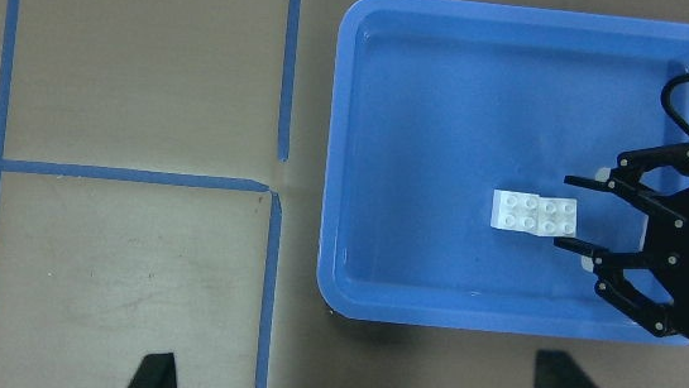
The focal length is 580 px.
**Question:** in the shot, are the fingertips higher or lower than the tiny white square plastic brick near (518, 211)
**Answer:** lower

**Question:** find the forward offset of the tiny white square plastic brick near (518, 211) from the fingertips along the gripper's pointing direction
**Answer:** 32.6 centimetres

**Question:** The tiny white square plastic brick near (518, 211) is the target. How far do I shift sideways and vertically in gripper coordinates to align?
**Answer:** 15.9 centimetres right, 3.1 centimetres down

